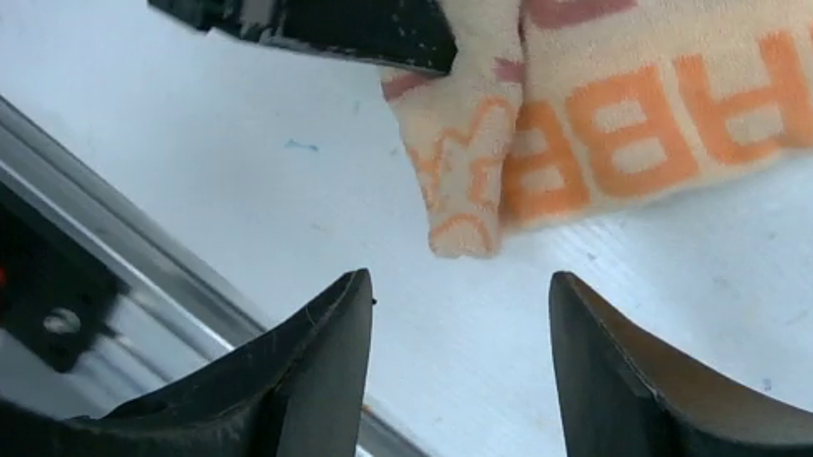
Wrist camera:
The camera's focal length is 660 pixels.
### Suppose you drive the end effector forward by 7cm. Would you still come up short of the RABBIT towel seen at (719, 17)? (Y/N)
Y.

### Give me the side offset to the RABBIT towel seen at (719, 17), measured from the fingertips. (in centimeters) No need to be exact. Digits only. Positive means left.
-8

